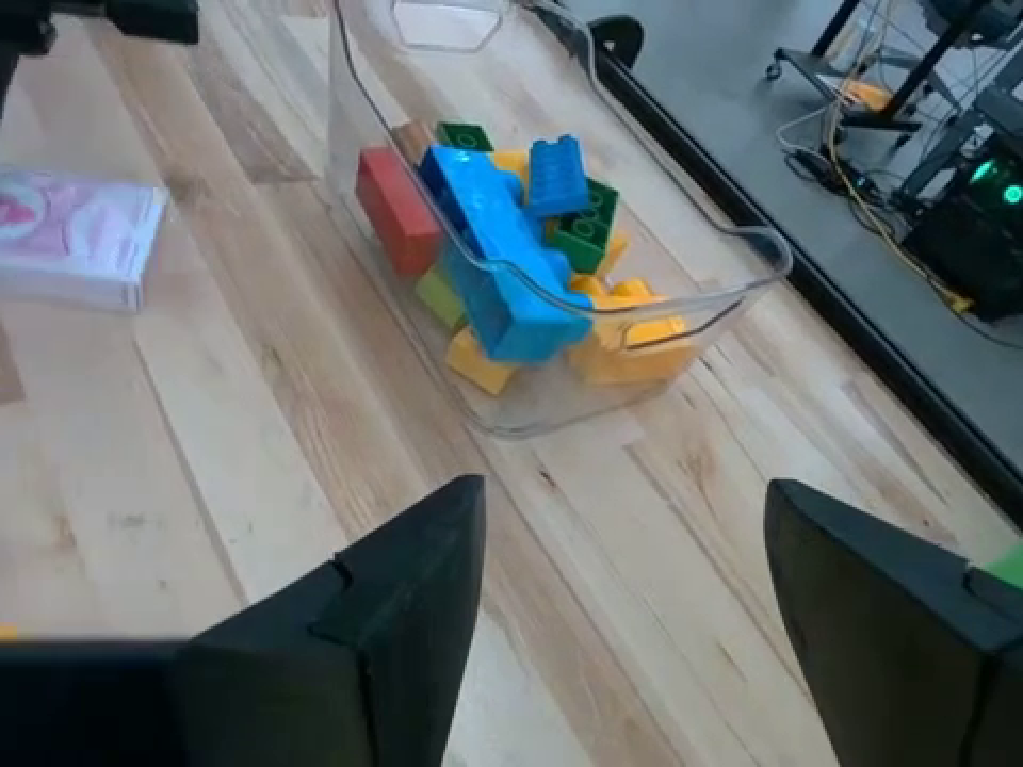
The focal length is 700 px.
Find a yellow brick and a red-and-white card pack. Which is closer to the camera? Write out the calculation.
Yellow brick: pixel (489, 373), depth ≈ 35.9 cm
Red-and-white card pack: pixel (47, 241), depth ≈ 30.6 cm
Depths: 30.6 < 35.9
Closer to the camera: red-and-white card pack
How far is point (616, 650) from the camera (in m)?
0.31
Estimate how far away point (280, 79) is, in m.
0.47
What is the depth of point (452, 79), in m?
0.55
